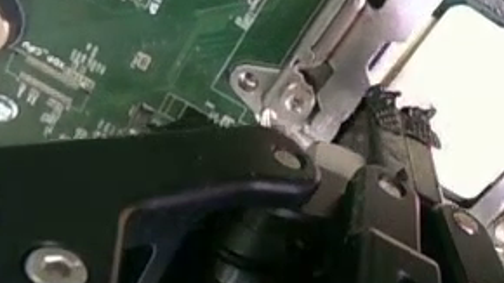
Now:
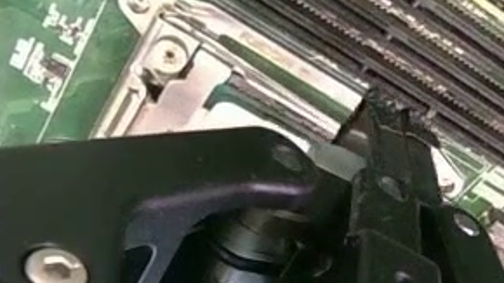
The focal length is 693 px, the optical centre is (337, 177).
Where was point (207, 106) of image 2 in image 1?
[437, 13]
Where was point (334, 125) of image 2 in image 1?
out of view
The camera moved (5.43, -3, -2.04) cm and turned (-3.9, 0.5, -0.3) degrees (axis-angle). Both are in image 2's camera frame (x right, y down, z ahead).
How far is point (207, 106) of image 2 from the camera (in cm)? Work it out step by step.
Same point in image 1: (437, 13)
Lens distortion: small
Corrected for the turn = (437, 13) rotated by (3.9, -0.5, 0.3) degrees = (434, -37)
Parallax in x = 434 - 207 = 227 px
Pixels from centre = 434 - 337 = 97 px
Depth = (focal length * move right - pixels from centre * move ahead) / parallax = (693 * 5.43 - 97 * (-2.04)) / 227 = (3762.99 - (-197.88)) / 227 = 3960.87 / 227 = 17.4 cm
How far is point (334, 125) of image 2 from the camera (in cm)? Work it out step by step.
Same point in image 1: out of view, so can't triangulate
Estimated depth ≈ 18.0 cm
